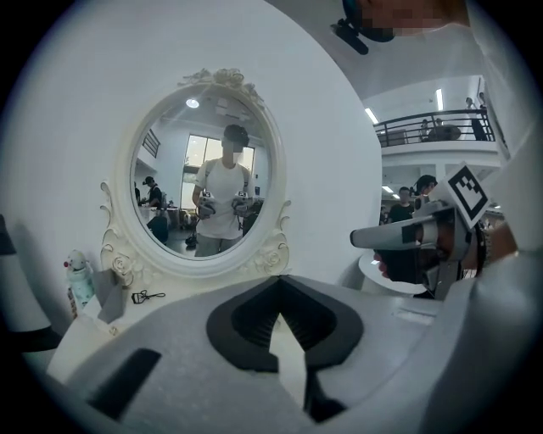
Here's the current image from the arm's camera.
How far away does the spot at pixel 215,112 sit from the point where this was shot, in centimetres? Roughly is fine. 34 centimetres from the camera.
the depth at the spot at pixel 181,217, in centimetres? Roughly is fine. Somewhere near 35 centimetres.
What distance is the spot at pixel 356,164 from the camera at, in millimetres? Estimated at 837 millimetres.
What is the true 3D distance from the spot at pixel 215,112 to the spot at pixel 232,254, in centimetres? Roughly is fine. 50 centimetres or so.
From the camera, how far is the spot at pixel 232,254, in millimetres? Roughly 410 millimetres from the viewpoint.
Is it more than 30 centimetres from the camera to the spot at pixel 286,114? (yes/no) Yes
